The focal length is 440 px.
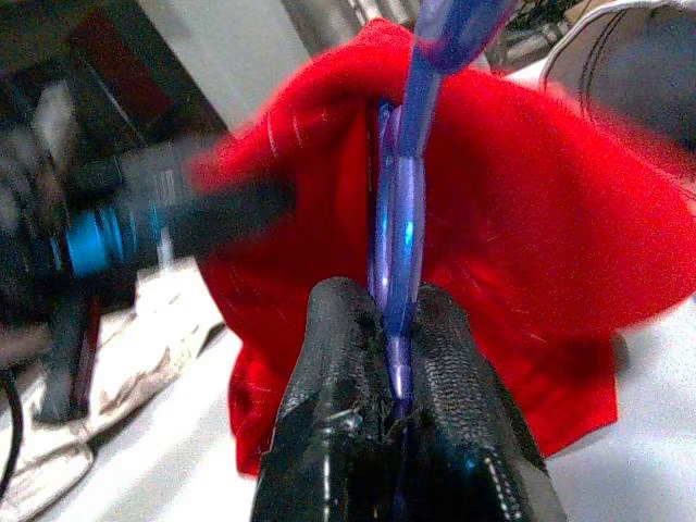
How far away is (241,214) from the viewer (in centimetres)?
13.2

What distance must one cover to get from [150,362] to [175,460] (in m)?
0.141

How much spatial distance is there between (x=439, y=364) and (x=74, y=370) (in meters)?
0.116

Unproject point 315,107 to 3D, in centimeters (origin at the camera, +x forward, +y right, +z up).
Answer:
(11.4, -0.9, 3.9)

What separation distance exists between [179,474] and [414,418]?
0.359 m

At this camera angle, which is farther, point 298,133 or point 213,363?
point 213,363

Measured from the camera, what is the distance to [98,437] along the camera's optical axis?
486 mm

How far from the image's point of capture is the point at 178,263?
0.447 ft

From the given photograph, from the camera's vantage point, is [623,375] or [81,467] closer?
[623,375]

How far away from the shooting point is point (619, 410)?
200mm

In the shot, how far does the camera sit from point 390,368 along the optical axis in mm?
70

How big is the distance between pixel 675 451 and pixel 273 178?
18.9 cm

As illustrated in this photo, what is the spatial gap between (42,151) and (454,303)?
127 mm

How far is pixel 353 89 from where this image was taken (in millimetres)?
103

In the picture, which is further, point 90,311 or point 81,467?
point 81,467

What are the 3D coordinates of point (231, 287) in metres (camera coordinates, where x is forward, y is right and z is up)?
(0.182, -0.050, -0.013)

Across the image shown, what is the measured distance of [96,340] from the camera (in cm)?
14.1

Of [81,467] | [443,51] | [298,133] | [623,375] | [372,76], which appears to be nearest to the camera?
[443,51]

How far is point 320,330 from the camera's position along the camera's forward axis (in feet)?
0.228

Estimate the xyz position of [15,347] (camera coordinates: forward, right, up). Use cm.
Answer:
(14.7, -11.3, -3.0)

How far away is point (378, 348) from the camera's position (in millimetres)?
67

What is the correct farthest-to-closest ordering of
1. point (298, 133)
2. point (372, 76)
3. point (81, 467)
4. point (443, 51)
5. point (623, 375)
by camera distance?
point (81, 467)
point (623, 375)
point (298, 133)
point (372, 76)
point (443, 51)

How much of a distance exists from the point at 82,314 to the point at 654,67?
27.8 cm
